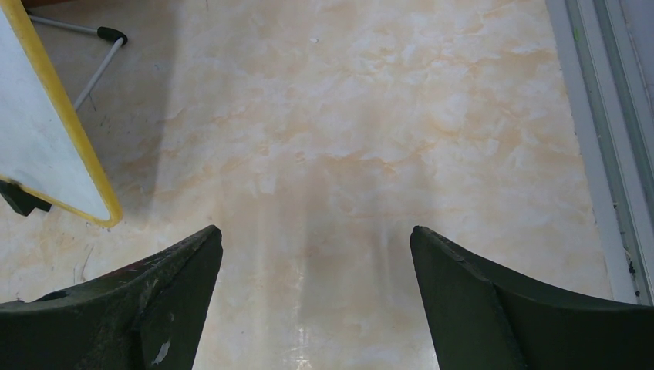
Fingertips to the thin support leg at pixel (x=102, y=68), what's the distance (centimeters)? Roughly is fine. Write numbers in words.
twenty-seven centimetres
